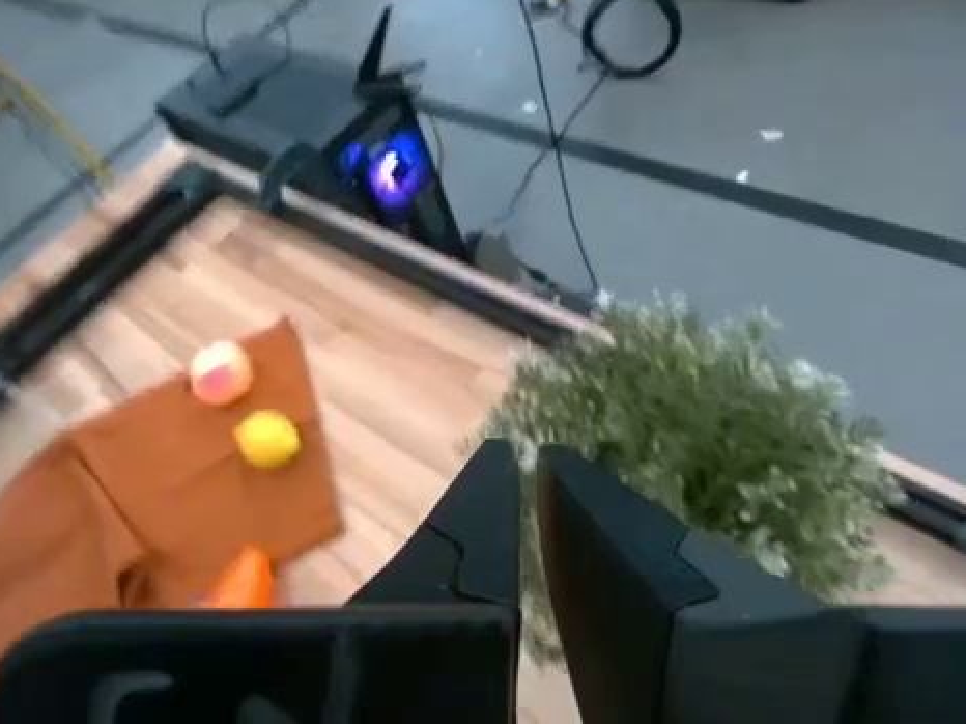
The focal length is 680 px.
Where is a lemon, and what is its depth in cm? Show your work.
Location: (266, 432)
Edges: (250, 414), (284, 464)
Span in the image = √((284 − 250)² + (464 − 414)²) = 60 px
True span ≈ 4.8 cm
Distance from the camera = focal length × true span ÷ span in the image = 680 × 4.8 ÷ 60 = 54.4 cm
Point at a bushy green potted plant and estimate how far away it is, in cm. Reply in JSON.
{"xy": [716, 422], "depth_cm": 26.5}
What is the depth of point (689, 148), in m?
1.798
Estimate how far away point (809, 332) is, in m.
1.399
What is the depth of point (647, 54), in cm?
203.8
